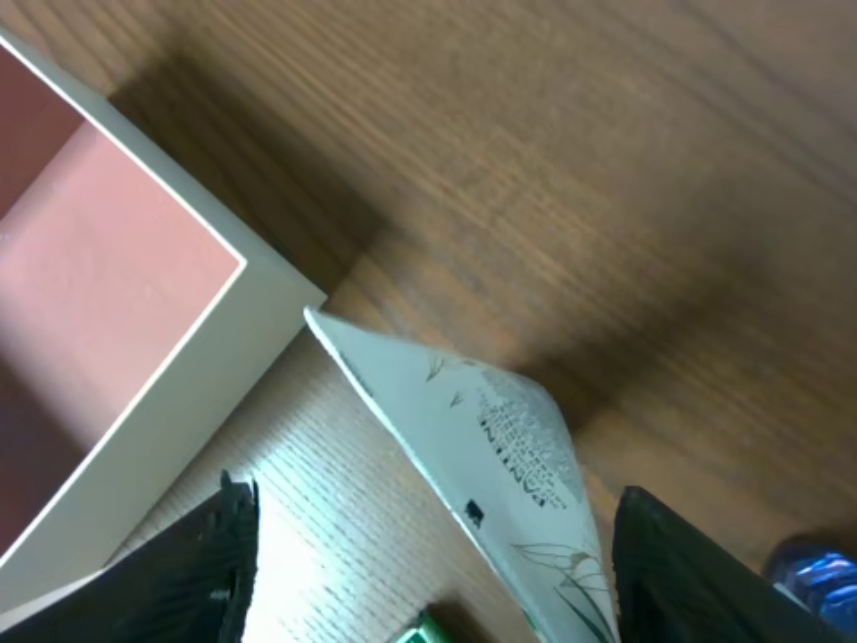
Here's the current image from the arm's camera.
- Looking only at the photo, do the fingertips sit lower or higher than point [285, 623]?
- The fingertips are higher in the photo.
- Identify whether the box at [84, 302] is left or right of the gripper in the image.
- Going by the photo, left.
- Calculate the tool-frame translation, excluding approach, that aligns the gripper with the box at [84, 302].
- Shift 19.9 centimetres to the left and 5.5 centimetres down.
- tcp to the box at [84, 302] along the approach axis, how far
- Looks like 22.6 centimetres.
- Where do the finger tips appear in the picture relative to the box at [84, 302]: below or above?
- In the picture, the finger tips are below the box at [84, 302].
